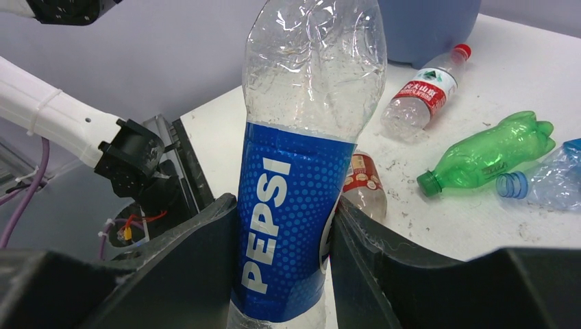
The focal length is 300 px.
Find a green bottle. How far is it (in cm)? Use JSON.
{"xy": [490, 151], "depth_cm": 35.3}
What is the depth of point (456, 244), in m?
0.343
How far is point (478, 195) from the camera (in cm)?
37.7
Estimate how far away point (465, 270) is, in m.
0.040
